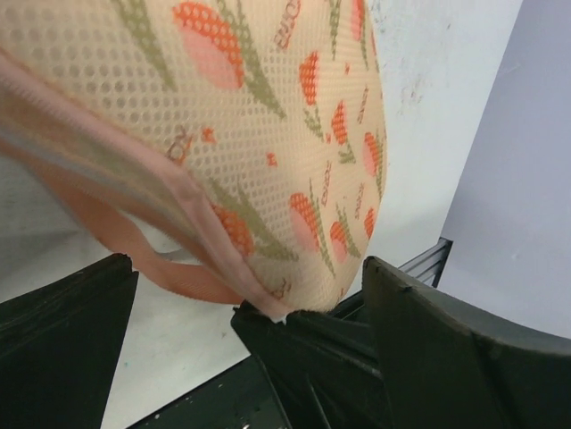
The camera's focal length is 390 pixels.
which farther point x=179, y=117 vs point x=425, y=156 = Point x=425, y=156
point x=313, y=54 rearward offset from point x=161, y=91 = 5.3 centimeters
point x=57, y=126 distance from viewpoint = 8.8 centimeters
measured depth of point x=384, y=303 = 12.4 centimeters
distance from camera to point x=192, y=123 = 10.9 centimeters
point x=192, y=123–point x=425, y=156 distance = 38.9 centimeters
